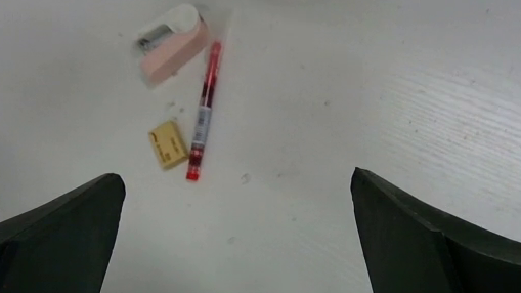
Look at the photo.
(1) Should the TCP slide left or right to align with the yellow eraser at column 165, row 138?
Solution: I'm going with left.
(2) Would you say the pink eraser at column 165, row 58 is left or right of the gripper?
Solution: Confirmed: left.
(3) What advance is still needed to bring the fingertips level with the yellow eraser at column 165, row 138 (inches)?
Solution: Around 4.6in to go.
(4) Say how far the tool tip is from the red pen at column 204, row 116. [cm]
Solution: My estimate: 17.5cm.
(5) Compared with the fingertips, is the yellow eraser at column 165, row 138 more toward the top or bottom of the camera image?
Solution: The yellow eraser at column 165, row 138 is closer to the top edge than the fingertips.
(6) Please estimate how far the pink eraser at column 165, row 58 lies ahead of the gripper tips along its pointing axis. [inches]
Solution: Around 6.6in to go.
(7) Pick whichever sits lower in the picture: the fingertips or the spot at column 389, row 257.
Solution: The spot at column 389, row 257 is lower in the picture.
